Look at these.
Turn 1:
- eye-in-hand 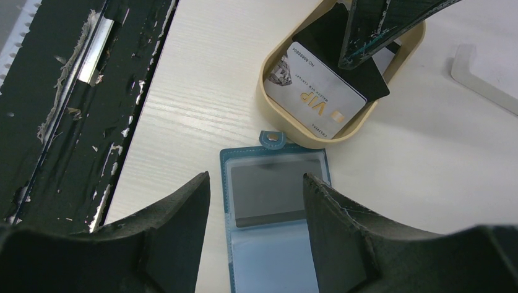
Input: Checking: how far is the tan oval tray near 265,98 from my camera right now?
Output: 22.8 centimeters.
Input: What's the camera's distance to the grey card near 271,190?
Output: 24.3 centimeters.
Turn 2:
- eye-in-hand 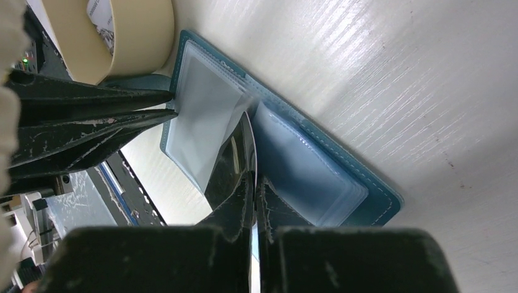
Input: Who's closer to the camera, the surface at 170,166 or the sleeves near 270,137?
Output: The sleeves near 270,137.
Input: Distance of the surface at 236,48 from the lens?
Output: 15.0 centimeters.
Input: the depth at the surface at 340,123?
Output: 12.4 centimeters.
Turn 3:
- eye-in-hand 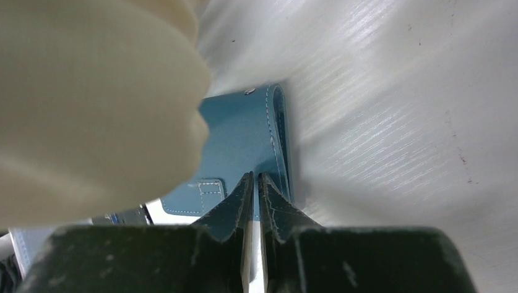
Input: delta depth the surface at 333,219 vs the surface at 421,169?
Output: 2.8 centimeters.
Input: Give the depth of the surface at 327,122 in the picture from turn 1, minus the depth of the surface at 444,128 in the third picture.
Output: 14.7 centimeters.
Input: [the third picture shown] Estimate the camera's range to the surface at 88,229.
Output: 3.4 centimeters.
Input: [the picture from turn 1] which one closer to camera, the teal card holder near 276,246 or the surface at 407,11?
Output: The surface at 407,11.
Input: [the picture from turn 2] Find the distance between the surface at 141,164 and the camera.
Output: 27.0 centimeters.
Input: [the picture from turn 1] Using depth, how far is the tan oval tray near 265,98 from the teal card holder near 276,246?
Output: 12.8 centimeters.
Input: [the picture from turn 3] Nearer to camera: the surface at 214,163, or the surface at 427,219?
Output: The surface at 427,219.
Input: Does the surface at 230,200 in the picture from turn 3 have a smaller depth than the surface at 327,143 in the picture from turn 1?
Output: Yes.
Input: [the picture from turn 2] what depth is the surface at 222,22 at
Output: 15.1 centimeters.
